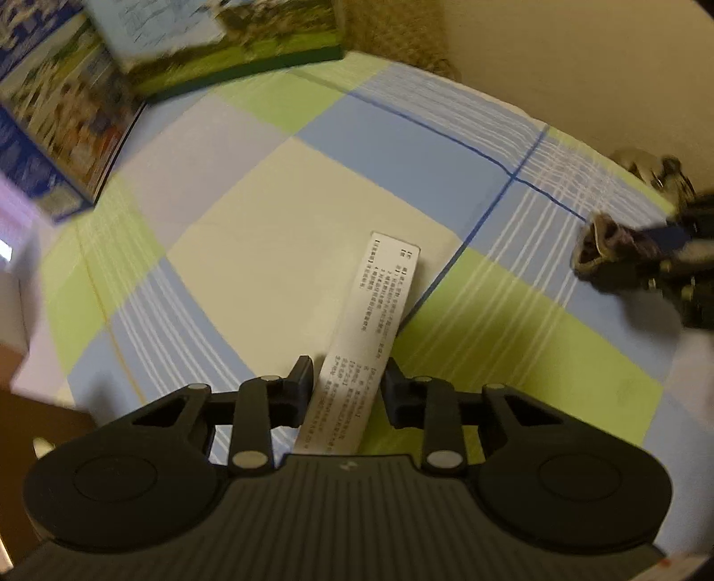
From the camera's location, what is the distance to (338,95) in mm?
281

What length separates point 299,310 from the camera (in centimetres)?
19.5

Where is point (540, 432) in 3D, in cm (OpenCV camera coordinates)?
(4.4, 3.5, 6.2)

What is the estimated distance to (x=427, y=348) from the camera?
175 millimetres

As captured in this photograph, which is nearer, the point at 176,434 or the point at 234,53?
the point at 176,434

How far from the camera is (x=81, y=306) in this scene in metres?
0.224

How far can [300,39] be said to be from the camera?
0.286 m

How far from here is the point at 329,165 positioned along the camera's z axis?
0.241 metres

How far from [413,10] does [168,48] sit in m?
0.525

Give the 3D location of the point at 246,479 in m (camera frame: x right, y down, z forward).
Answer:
(-0.019, 0.037, 0.053)

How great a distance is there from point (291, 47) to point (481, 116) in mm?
217

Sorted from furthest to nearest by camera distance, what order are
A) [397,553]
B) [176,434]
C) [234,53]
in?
[234,53] → [176,434] → [397,553]

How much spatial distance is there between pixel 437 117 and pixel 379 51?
0.429 metres

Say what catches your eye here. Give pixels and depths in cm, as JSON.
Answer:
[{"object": "scrunchie", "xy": [598, 250], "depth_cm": 15.1}]

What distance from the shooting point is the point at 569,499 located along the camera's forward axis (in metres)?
0.040

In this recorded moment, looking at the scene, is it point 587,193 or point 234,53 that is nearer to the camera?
point 587,193

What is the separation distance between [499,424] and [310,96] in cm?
31.3

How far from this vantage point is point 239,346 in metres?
0.190
